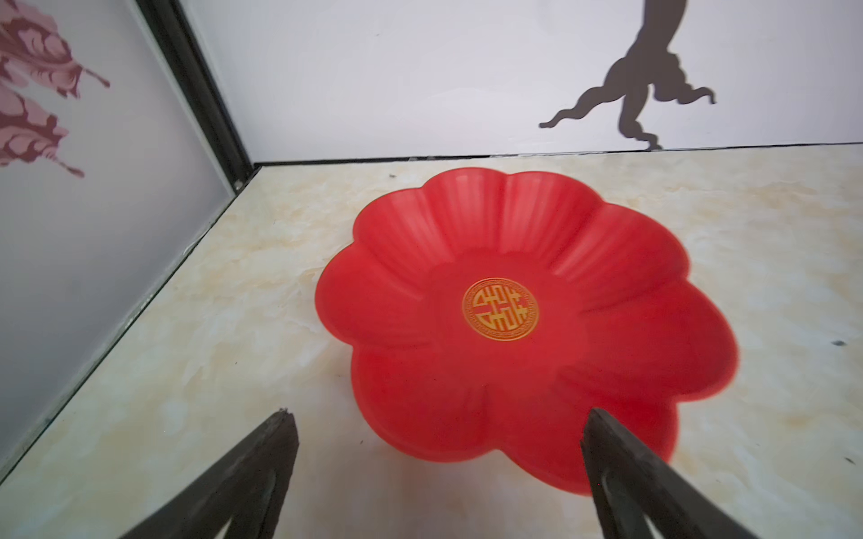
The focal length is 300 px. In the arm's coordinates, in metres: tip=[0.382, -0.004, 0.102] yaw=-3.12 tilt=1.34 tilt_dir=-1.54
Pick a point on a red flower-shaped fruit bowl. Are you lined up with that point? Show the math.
Red flower-shaped fruit bowl: pixel (513, 304)
Where the gripper would land, going straight down: (441, 509)
Error right in the image ≈ 0.061 m
Error up in the image ≈ 0.127 m
Image right, in the arm's axes = (cos(yaw), sin(yaw)) = (cos(-3.12), sin(-3.12)) = (-1.000, -0.022)
Image up, in the arm's axes = (-sin(yaw), cos(yaw)) = (0.022, -1.000)
Move = error right × image right + error up × image up = 0.061 × (-1.000, -0.022) + 0.127 × (0.022, -1.000) = (-0.058, -0.128) m
Target = tip + move = (0.382, -0.004) + (-0.058, -0.128) = (0.324, -0.132) m
Distance to move = √((-0.058)² + (-0.128)²) = 0.141 m
Lined up (within 0.02 m)? 0.141 ≥ 0.02, so no
